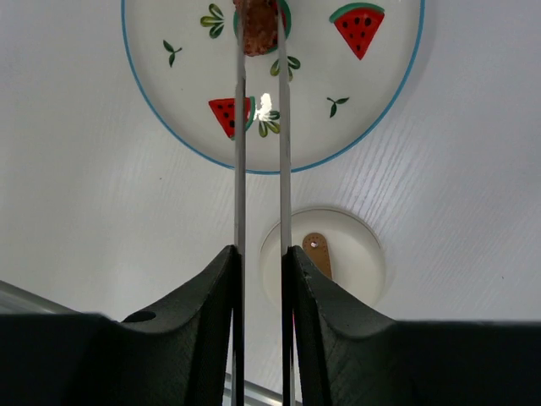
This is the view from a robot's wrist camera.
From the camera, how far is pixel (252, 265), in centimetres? approx. 30 centimetres
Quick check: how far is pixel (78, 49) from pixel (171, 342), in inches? approx. 12 inches
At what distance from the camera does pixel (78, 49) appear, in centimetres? approx. 26 centimetres
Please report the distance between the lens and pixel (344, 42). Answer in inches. approx. 9 inches
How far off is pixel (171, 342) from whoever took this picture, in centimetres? approx. 4 centimetres
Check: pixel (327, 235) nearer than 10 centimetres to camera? no
